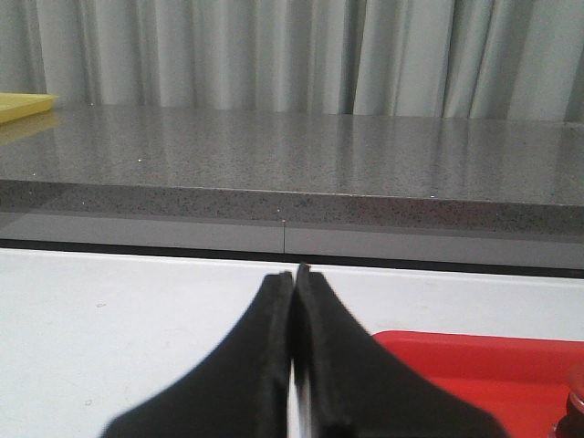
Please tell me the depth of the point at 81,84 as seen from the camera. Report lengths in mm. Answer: 1160 millimetres
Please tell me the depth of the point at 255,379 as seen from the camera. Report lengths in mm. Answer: 70 millimetres
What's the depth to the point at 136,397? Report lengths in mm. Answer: 362 millimetres
